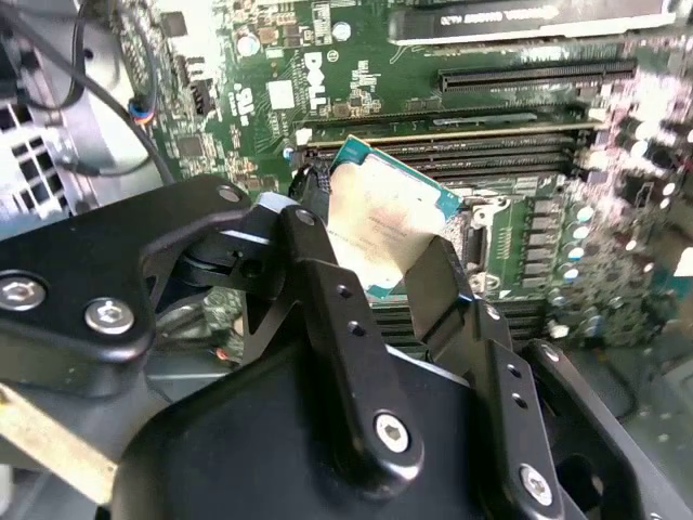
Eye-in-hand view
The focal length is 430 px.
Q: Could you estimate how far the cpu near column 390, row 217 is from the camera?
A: 151 mm.
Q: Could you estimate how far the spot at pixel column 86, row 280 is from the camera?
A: 69 mm.
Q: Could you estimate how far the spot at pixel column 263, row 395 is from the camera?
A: 68 mm.
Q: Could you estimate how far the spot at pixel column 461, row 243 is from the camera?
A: 253 mm.
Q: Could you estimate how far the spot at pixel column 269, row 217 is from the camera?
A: 120 mm.
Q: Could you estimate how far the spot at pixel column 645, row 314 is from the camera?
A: 277 mm.
